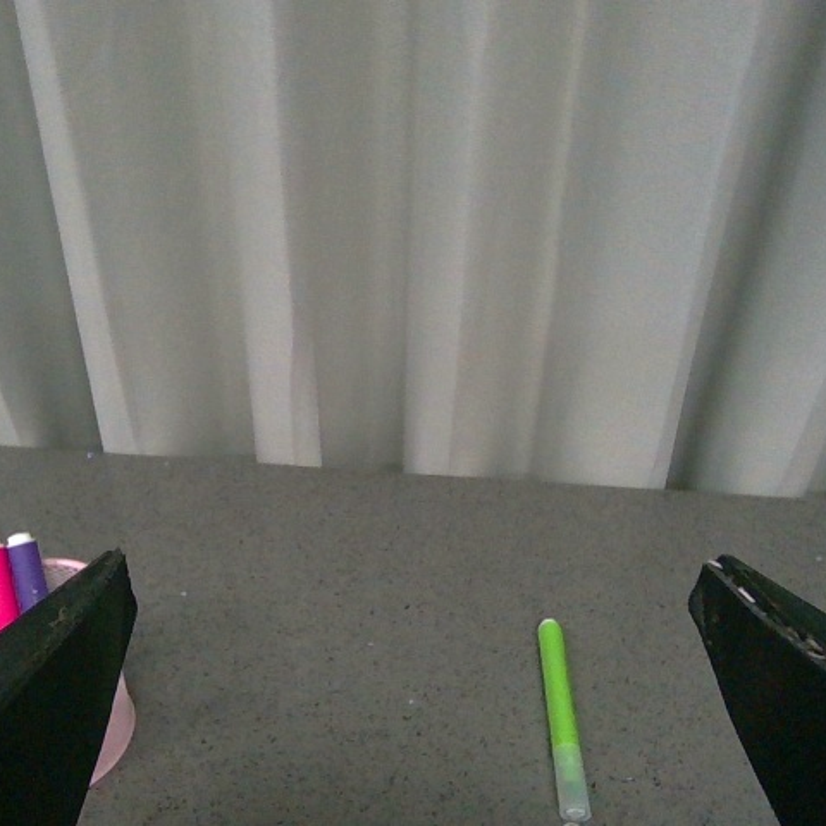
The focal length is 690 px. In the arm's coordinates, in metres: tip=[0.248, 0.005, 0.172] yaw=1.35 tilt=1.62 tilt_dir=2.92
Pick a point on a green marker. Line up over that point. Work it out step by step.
Green marker: pixel (560, 713)
Spot straight below the gripper: below the picture
Offset right in the picture ≈ 0.110 m
Offset up in the picture ≈ 0.200 m
Picture right, in the arm's axes = (cos(yaw), sin(yaw)) = (cos(1.35), sin(1.35)) = (0.219, 0.976)
Picture up, in the arm's axes = (-sin(yaw), cos(yaw)) = (-0.976, 0.219)
Move = offset right · picture right + offset up · picture up = 0.110 · (0.219, 0.976) + 0.200 · (-0.976, 0.219) = (-0.171, 0.151) m
Target = tip + move = (0.248, 0.005) + (-0.171, 0.151) = (0.077, 0.156) m
Distance to move = √((-0.171)² + 0.151²) = 0.228 m
Lined up before the move (within 0.02 m)? 0.228 ≥ 0.02, so no
